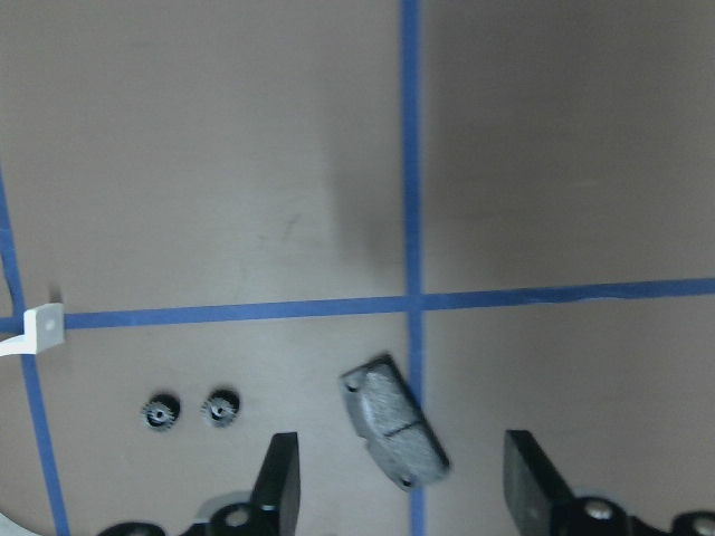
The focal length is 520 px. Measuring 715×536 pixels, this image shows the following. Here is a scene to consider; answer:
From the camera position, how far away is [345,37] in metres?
0.28

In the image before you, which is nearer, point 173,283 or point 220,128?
point 220,128

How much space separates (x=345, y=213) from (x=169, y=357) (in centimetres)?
14.1

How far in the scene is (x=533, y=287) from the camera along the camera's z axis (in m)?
0.30

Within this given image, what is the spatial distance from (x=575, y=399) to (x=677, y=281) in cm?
9.0

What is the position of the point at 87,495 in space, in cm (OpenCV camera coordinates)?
(-18.1, 15.0, 34.3)

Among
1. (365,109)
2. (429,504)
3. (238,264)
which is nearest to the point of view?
(365,109)

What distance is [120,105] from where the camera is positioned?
28.7 cm

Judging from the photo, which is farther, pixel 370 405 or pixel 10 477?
pixel 10 477

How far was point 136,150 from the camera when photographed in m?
0.29

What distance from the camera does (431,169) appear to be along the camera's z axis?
289 mm

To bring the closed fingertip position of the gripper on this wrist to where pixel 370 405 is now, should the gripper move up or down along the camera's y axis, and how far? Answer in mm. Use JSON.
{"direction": "down", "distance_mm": 25}

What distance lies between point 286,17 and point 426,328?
0.622ft

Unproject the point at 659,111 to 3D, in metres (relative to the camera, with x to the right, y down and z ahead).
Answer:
(0.161, -0.085, 0.278)

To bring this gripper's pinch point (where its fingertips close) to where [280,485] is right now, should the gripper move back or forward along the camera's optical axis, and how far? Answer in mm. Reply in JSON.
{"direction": "back", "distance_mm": 38}

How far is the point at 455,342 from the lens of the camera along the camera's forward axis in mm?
311

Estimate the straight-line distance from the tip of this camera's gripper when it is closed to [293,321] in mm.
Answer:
162

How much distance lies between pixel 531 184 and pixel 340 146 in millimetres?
108

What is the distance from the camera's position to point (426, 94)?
280 mm

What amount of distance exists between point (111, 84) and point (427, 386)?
25.1 cm

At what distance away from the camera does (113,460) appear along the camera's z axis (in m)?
0.34

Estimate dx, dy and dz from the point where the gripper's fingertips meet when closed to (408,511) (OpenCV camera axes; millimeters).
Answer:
(19, 100, 177)

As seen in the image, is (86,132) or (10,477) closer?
(86,132)

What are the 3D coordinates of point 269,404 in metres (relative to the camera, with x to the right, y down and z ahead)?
(-0.057, 0.084, 0.324)

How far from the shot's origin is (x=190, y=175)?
0.29 metres

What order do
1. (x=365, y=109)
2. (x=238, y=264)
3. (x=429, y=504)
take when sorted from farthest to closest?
(x=429, y=504)
(x=238, y=264)
(x=365, y=109)

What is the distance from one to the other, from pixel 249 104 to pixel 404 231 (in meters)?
0.11
